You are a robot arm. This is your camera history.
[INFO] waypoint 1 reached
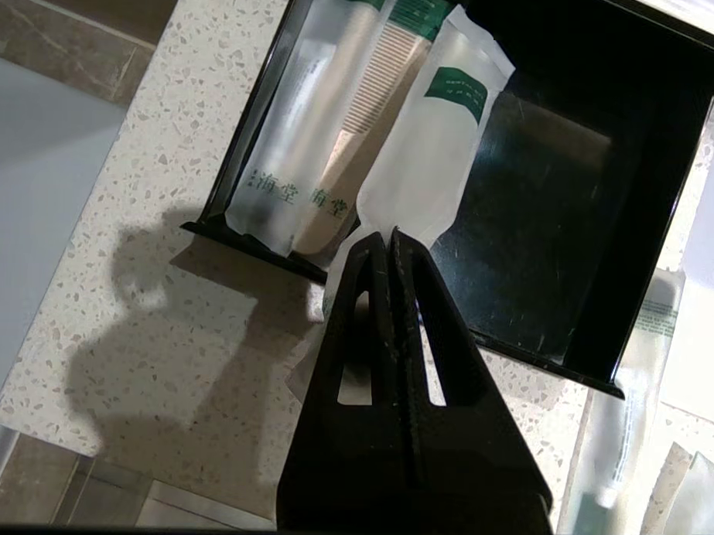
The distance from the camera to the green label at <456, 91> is 0.187 meters.
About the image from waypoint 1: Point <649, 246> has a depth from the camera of 0.244 meters.
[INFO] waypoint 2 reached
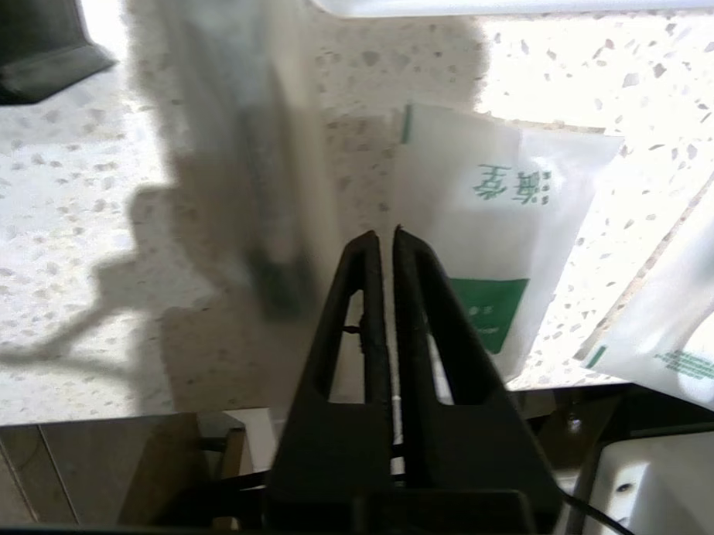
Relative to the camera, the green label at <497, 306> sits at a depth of 0.152 meters.
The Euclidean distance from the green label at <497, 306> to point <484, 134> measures 0.051 meters.
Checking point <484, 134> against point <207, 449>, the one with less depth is point <484, 134>.
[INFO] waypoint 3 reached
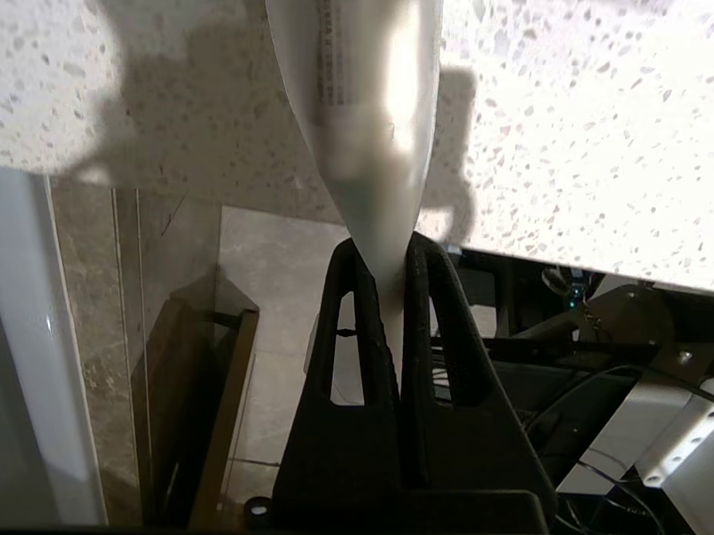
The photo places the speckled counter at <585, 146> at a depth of 0.192 meters.
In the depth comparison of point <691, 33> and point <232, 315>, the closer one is point <691, 33>.
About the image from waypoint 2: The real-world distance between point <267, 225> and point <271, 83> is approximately 0.040 meters.
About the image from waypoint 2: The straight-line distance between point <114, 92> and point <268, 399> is 0.111 meters.
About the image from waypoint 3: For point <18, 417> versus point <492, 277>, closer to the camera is point <18, 417>.
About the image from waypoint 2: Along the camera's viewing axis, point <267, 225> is 0.152 meters out.
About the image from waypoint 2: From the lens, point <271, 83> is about 0.135 meters away.
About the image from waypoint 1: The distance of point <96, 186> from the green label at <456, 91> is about 0.185 meters.
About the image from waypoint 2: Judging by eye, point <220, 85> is 0.134 meters from the camera.
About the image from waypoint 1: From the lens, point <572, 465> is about 0.272 meters away.
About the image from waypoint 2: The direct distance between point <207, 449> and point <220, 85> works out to 1.332 meters.
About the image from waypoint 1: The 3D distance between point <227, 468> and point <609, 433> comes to 0.206 meters.
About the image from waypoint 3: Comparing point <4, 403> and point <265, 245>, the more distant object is point <265, 245>.
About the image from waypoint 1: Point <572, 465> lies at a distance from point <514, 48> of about 0.228 meters.
